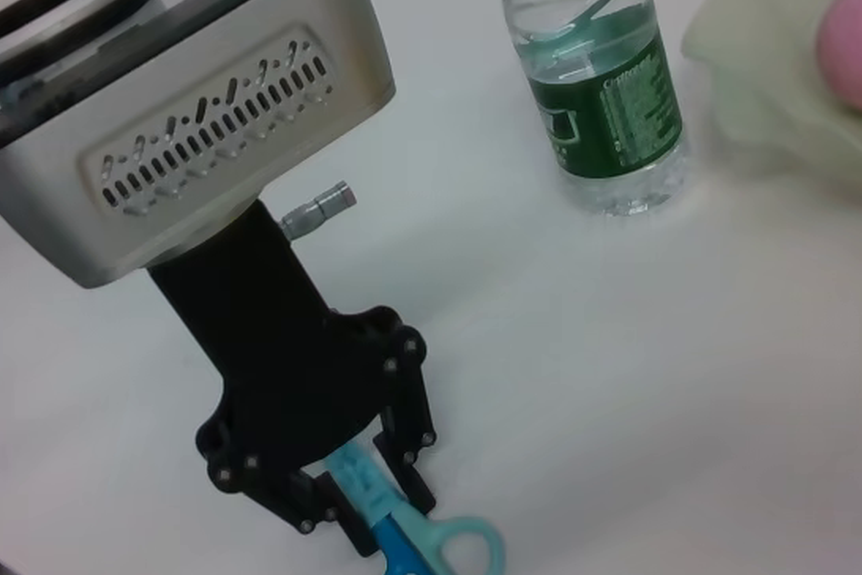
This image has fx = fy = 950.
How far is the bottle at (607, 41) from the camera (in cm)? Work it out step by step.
Physical size: about 5.8 cm
Edge pixels: (521, 63), (659, 29)
Apparent size = sqrt((659 - 521)^2 + (63 - 29)^2) = 142 px
Distance = focal length * physical size / apparent size = 950 * 5.8 / 142 = 38.8 cm
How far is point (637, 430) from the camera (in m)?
0.366
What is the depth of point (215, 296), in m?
0.291
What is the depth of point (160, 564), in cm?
41.3
